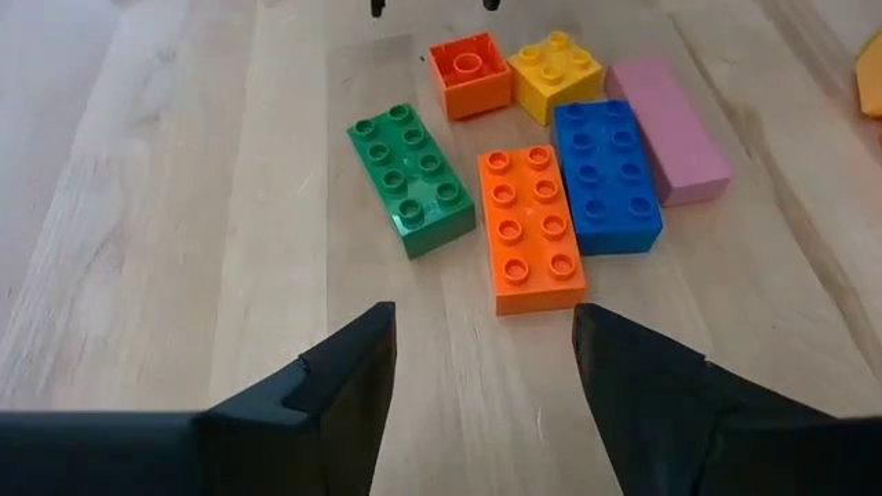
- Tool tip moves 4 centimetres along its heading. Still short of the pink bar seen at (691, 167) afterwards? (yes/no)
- Yes.
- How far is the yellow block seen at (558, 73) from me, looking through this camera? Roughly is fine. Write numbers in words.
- Twenty centimetres.
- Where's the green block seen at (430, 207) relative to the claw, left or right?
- Left.
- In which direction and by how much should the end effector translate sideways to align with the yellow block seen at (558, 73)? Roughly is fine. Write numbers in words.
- Right four centimetres.
